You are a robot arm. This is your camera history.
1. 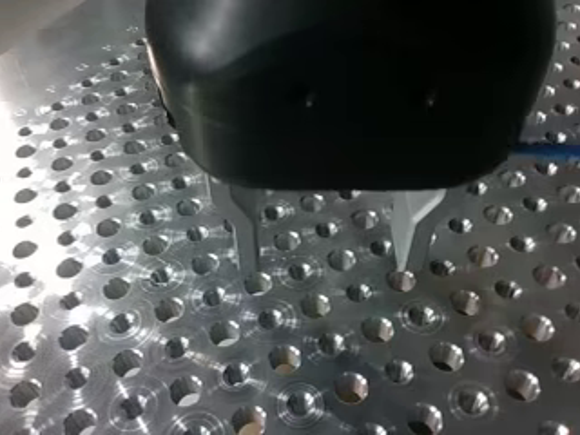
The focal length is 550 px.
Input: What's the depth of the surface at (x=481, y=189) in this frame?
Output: Along the camera's viewing axis, the surface at (x=481, y=189) is 19.7 centimeters out.
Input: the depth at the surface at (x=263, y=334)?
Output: The surface at (x=263, y=334) appears at a camera distance of 16.1 centimeters.
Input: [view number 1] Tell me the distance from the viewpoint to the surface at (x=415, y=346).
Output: The depth of the surface at (x=415, y=346) is 15.5 centimeters.
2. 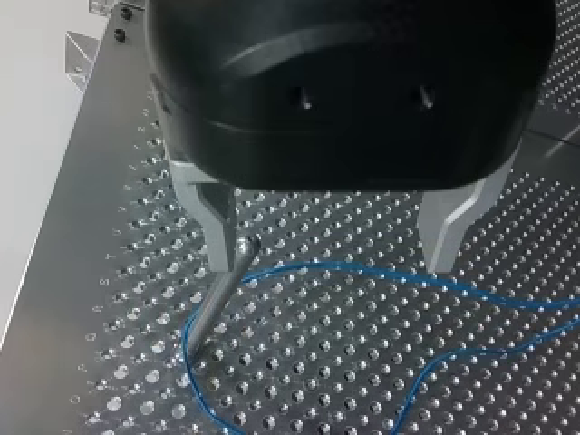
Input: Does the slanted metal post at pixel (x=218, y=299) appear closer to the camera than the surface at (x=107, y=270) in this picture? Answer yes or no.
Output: yes
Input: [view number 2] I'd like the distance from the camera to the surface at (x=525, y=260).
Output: The surface at (x=525, y=260) has a depth from the camera of 52.7 centimeters.
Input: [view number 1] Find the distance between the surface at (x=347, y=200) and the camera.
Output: From where the picture was taken, the surface at (x=347, y=200) is about 19.7 centimeters away.
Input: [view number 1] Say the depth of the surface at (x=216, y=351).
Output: The surface at (x=216, y=351) appears at a camera distance of 15.8 centimeters.
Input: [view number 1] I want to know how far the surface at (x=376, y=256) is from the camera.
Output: The range from the camera to the surface at (x=376, y=256) is 17.9 centimeters.
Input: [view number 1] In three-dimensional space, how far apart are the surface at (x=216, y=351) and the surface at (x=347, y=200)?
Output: Measured point to point, the surface at (x=216, y=351) and the surface at (x=347, y=200) are 7.2 centimeters apart.
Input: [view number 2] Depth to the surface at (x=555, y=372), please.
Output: The estimated depth of the surface at (x=555, y=372) from the camera is 47.1 centimeters.
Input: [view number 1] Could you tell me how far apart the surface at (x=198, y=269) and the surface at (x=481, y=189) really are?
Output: Taking depth into account, the surface at (x=198, y=269) and the surface at (x=481, y=189) are 10.3 centimeters apart.
